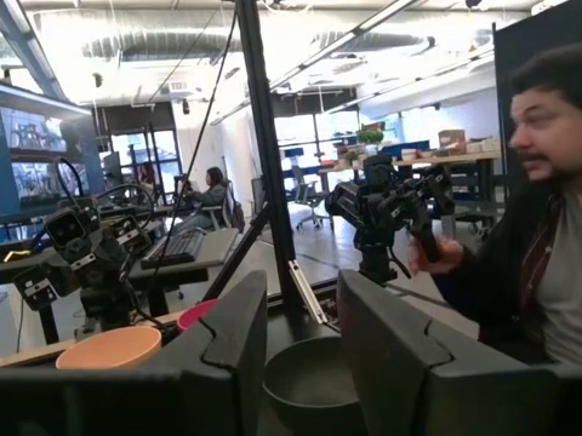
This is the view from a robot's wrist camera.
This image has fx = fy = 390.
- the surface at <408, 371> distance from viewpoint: 7cm
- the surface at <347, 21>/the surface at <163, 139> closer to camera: the surface at <347, 21>
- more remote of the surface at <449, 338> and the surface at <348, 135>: the surface at <348, 135>
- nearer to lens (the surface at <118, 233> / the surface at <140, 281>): the surface at <118, 233>
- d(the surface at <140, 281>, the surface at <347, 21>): 404cm
